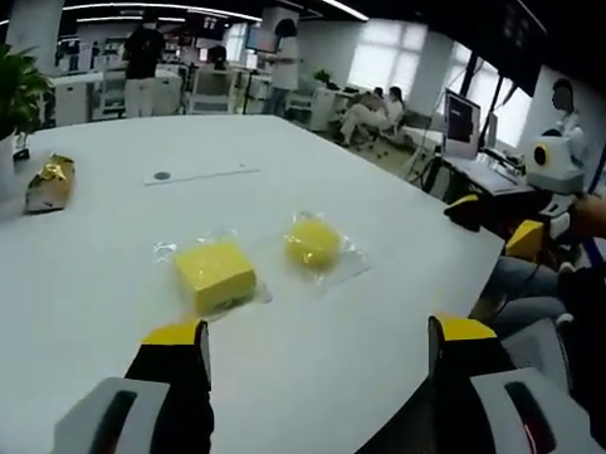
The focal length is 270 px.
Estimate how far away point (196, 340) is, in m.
0.08
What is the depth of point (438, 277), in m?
0.44
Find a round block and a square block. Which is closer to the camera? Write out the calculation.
Round block: pixel (314, 240), depth: about 39.9 cm
Square block: pixel (213, 272), depth: about 28.4 cm
Compare the depths: 28.4 < 39.9
Closer to the camera: square block
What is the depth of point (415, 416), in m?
0.21
